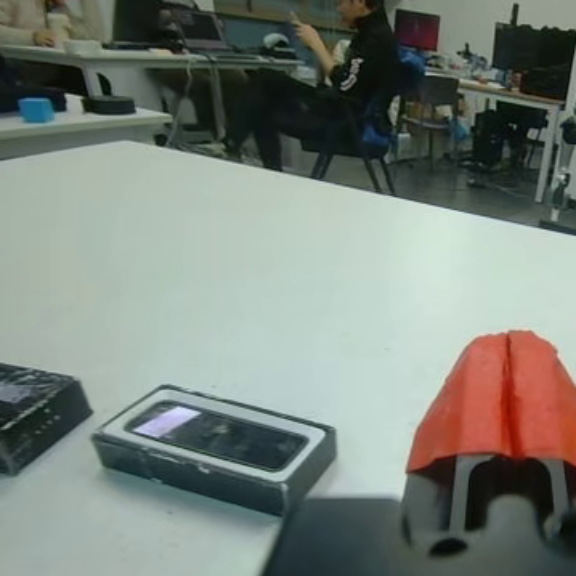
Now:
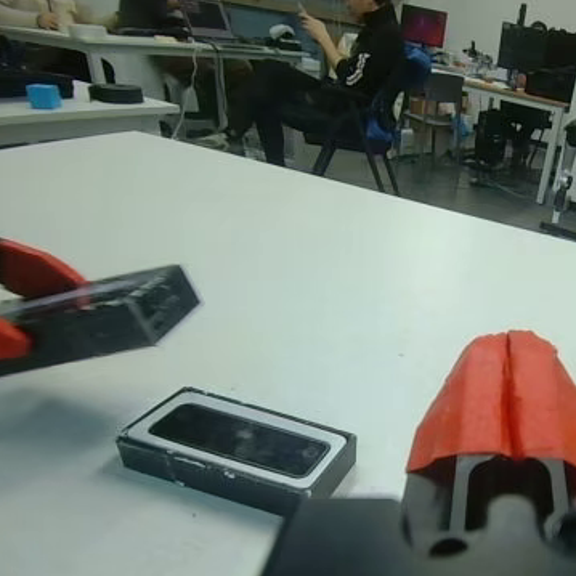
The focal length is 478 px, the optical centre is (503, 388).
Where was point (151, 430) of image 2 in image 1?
[126, 428]
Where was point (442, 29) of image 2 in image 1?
[435, 32]
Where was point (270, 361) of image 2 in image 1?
[253, 358]
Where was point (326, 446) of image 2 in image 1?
[304, 440]
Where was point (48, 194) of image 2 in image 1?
[38, 203]
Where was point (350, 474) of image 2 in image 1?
[331, 468]
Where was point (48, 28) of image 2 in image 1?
[44, 44]
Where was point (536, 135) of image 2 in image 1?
[533, 134]
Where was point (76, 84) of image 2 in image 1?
[68, 97]
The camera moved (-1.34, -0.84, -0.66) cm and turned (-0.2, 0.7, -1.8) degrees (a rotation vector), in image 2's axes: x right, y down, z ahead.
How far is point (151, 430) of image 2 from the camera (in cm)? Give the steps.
In image 1: (126, 428)
Lens distortion: small
Without the rotation = (126, 428) rotated by (0.2, -0.7, 1.8) degrees = (115, 415)
Shift in x = 115 - 151 = -36 px
Pixels from centre = 115 - 503 = -388 px
Depth = (focal length * move right - pixels from centre * move ahead) / shift = (478 * (-1.34) - (-388) * (-0.66)) / (-36) = (-640.52 - 256.08) / (-36) = -896.6 / (-36) = 24.9 cm
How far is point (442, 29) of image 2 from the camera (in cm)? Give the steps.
In image 1: (435, 32)
Lens distortion: small
Without the rotation = (435, 32) rotated by (0.2, -0.7, 1.8) degrees = (440, 27)
Shift in x = 440 - 442 = -2 px, too small to triangulate
Depth by eye ≈ 340.4 cm
